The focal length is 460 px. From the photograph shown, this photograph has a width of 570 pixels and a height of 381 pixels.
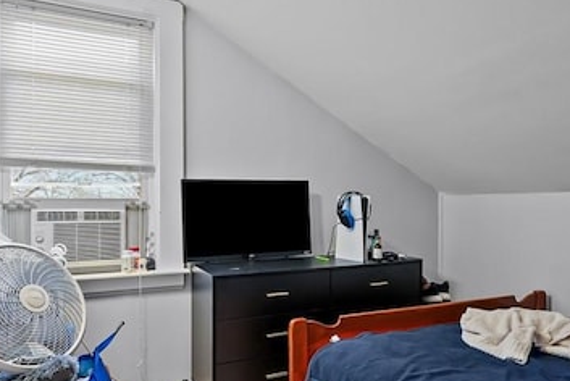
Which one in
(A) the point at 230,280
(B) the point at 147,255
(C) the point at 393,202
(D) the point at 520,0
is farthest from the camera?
(C) the point at 393,202

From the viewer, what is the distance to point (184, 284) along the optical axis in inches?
105

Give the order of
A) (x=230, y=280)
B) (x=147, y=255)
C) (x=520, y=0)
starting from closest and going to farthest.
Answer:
(x=520, y=0)
(x=230, y=280)
(x=147, y=255)

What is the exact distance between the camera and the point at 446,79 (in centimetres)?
211

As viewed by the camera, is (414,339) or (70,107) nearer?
(414,339)

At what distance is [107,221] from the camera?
261 cm

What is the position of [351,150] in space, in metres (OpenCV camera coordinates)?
(0.46, -0.26, 3.11)

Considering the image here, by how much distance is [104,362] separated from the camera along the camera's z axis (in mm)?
2508

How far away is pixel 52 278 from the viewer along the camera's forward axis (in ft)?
6.06

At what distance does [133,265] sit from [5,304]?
0.91m

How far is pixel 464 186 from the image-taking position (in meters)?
3.07

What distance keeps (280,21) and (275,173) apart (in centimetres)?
92

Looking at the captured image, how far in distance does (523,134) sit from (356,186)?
1182 mm

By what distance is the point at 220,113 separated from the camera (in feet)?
9.18

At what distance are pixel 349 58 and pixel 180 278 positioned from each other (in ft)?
4.96

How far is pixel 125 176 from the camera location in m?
2.67

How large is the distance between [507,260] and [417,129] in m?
1.05

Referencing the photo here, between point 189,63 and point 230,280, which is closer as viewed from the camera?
point 230,280

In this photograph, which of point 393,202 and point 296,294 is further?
point 393,202

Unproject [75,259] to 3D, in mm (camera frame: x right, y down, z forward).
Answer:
(-1100, 369, 2526)

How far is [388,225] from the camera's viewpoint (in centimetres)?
321

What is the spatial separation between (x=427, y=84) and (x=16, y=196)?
2.14 metres

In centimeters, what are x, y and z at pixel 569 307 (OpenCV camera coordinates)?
(159, 65, 245)
